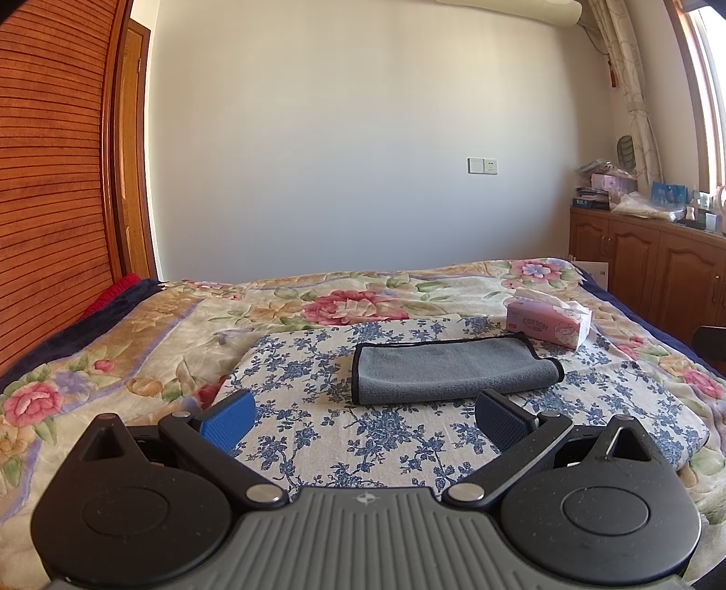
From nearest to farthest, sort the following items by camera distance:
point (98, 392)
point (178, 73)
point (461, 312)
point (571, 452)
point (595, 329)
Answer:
point (571, 452) < point (98, 392) < point (595, 329) < point (461, 312) < point (178, 73)

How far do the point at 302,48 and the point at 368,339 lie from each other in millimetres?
1782

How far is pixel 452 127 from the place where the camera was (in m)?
1.699

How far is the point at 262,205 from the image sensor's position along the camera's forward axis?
1816 millimetres

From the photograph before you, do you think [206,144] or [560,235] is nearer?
[206,144]

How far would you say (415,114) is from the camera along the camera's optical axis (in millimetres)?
1680

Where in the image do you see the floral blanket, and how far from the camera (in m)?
[355, 294], 0.980 m

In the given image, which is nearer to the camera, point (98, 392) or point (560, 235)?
point (98, 392)

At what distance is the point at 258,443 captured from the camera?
0.362 m

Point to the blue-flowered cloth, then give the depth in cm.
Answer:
(318, 435), 37.6 cm

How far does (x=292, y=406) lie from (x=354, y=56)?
1.878 m

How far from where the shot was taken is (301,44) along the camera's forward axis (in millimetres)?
1547

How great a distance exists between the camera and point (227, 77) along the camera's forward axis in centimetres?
158.1

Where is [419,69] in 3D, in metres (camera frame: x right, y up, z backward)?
(0.312, 1.277, -1.602)

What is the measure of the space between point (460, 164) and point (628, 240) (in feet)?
3.266

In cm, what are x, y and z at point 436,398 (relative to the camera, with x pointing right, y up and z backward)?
(9.7, -13.6, -42.8)

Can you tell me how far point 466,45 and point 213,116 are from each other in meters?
1.521

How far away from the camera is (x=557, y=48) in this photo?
4.909 ft

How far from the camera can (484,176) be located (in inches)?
69.85
